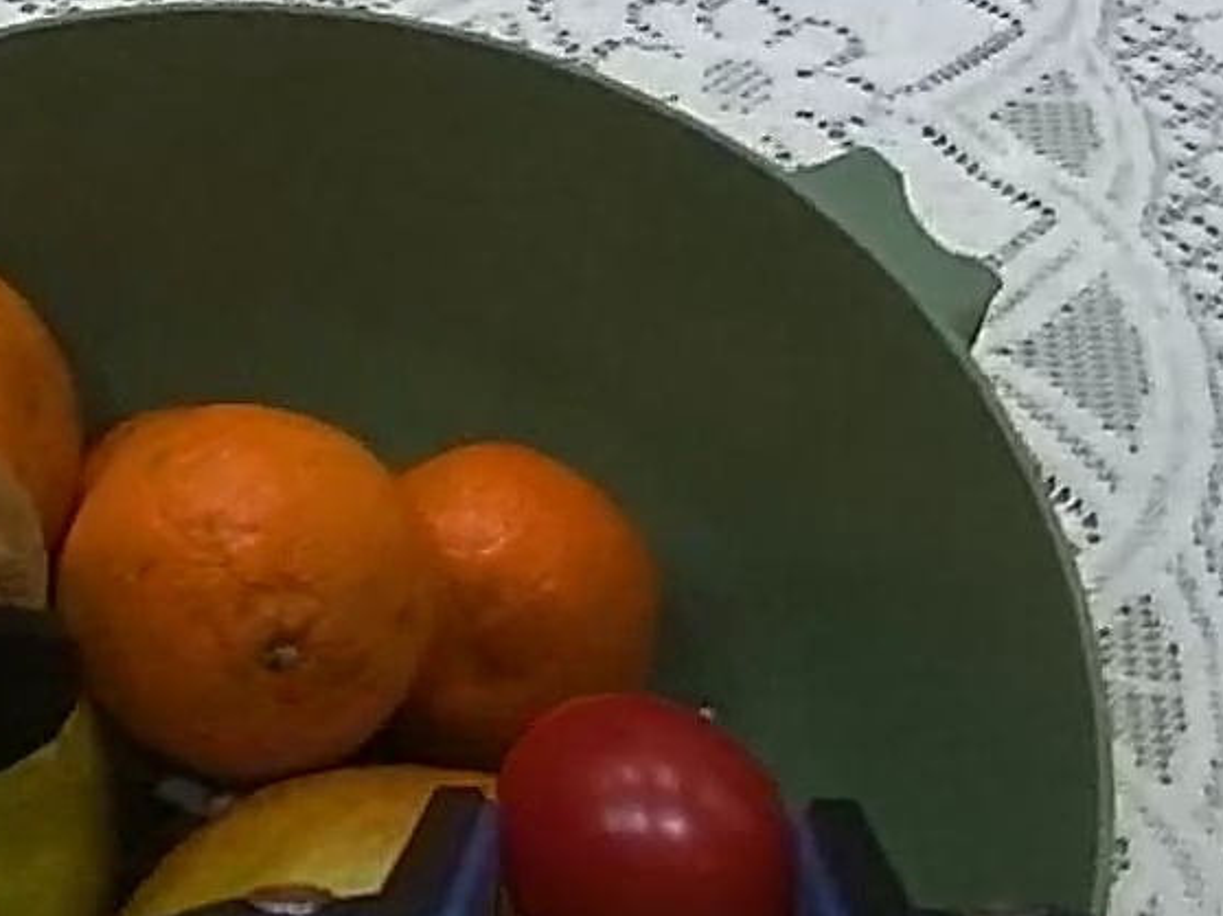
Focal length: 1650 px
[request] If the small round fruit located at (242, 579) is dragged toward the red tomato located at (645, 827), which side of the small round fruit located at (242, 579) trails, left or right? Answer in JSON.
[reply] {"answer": "left"}
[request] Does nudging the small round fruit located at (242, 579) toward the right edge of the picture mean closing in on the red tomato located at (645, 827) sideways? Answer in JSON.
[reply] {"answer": "yes"}
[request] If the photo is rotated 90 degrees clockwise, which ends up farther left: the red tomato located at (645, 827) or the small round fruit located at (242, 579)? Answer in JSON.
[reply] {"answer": "the red tomato"}
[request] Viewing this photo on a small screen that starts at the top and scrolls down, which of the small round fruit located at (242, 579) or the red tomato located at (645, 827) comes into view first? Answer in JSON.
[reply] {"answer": "the small round fruit"}
